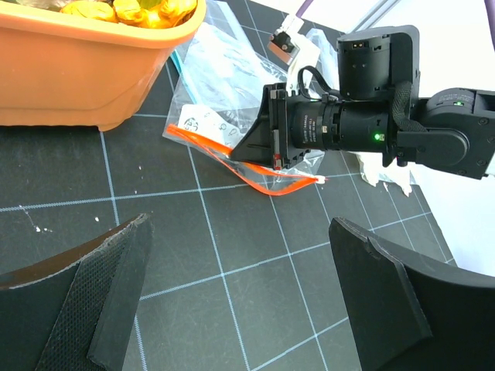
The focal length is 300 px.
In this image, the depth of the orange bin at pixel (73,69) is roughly 225mm.
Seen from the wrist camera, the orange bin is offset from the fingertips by 127mm to the left.
